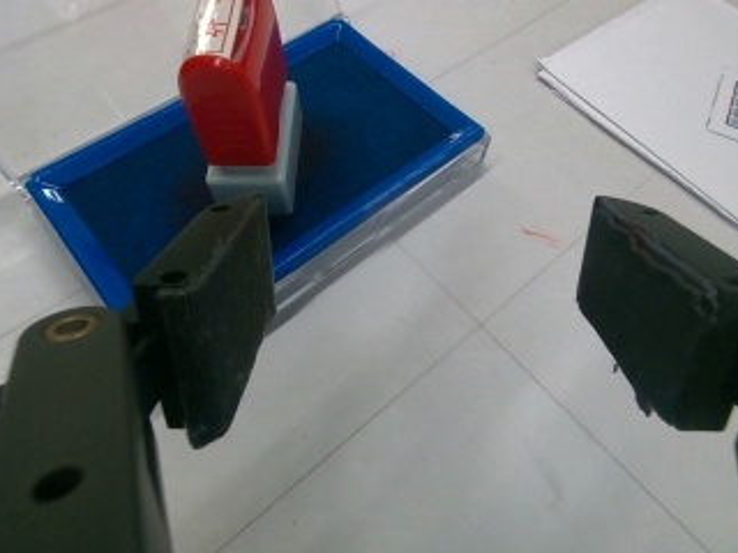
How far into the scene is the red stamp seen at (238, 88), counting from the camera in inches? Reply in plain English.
The camera is separated from the red stamp seen at (238, 88) by 5.1 inches.

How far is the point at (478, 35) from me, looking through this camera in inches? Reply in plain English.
From where the picture was taken, the point at (478, 35) is about 8.9 inches away.

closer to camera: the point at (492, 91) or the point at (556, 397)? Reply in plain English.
Looking at the point at (492, 91) and the point at (556, 397), the camera sits closer to the point at (556, 397).

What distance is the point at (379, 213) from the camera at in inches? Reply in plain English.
From where the picture was taken, the point at (379, 213) is about 6.4 inches away.

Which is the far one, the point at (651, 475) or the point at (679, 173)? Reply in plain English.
Of the pair the point at (651, 475) and the point at (679, 173), the one farther out is the point at (679, 173).

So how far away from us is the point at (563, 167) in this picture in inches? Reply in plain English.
The image puts the point at (563, 167) at a depth of 7.4 inches.

